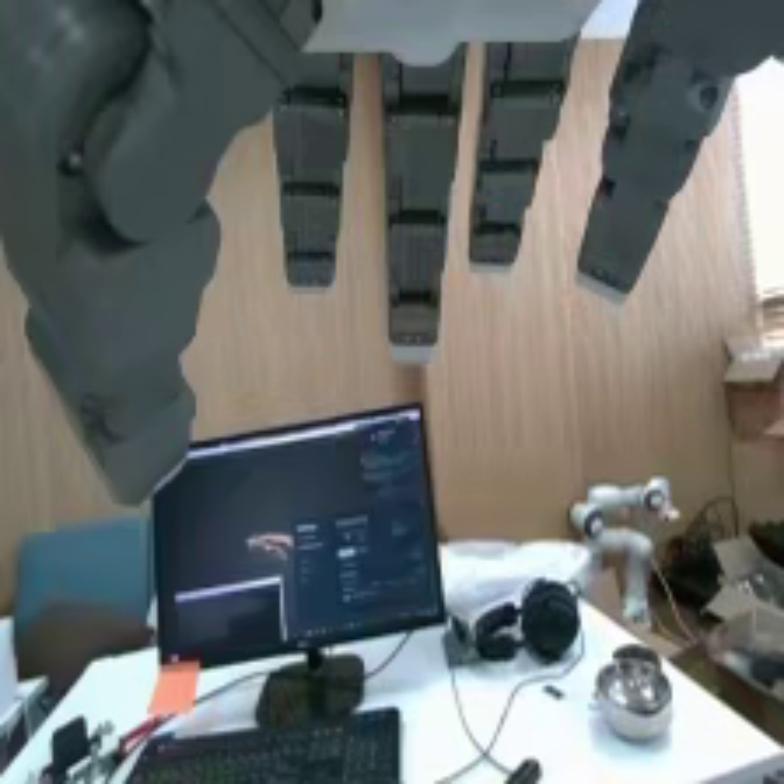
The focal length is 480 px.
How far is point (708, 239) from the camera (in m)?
3.028
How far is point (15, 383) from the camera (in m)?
2.430
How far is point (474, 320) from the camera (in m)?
2.604
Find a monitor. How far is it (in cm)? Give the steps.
Pixel: (313, 537)
Opposite edges: (157, 562), (435, 529)
Size in pixels = √((435 − 157)² + (562 − 529)²) = 280 px
True size ≈ 54.6 cm
Distance = focal length × true size ÷ size in pixels = 480 × 54.6 ÷ 280 = 93.6 cm
